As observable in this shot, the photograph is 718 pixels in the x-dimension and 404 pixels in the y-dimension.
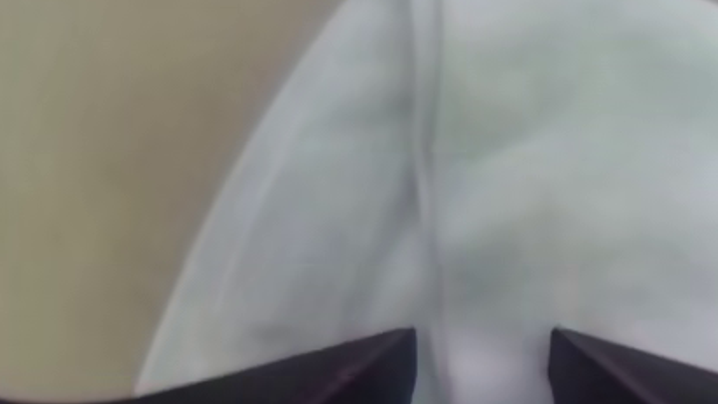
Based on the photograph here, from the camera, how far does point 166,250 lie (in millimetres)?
130

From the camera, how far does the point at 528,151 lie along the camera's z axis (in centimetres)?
11.6

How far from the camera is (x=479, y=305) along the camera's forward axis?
0.113 meters

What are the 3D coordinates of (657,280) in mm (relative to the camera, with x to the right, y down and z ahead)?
(60, 16, 111)

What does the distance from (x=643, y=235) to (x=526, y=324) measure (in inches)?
1.19

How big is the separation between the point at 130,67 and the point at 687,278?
0.437ft

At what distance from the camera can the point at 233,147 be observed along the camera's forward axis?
0.131 meters

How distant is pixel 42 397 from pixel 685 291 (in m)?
0.151

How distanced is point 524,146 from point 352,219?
0.125 ft

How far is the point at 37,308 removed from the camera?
13.1cm

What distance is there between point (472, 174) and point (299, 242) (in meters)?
0.039

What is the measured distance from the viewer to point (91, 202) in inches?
5.19

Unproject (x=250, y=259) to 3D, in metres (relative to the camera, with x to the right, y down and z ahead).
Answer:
(-0.023, 0.012, 0.128)

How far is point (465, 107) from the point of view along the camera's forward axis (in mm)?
119

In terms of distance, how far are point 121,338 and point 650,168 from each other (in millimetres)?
122

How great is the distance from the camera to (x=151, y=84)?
133 millimetres

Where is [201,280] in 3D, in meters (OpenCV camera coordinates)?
(-0.035, 0.017, 0.128)

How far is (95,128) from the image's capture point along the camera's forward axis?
133 millimetres
